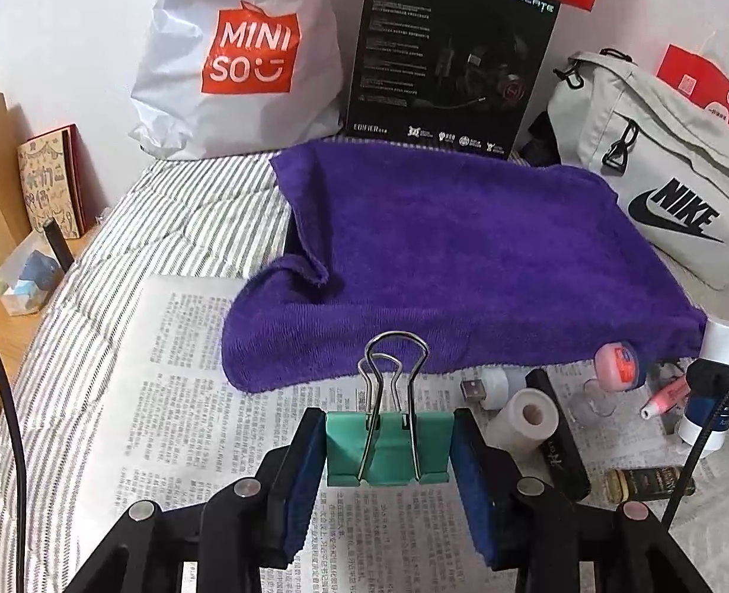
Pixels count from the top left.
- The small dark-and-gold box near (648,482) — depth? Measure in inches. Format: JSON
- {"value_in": 5.7}
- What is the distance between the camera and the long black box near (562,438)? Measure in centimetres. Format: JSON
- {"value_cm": 16.2}
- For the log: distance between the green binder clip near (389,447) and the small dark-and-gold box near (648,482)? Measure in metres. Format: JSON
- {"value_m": 0.177}
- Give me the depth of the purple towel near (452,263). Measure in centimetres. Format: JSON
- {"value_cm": 26.3}
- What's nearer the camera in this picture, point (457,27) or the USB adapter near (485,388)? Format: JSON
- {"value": "USB adapter near (485,388)"}
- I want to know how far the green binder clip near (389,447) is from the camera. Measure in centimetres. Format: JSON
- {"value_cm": 10.5}
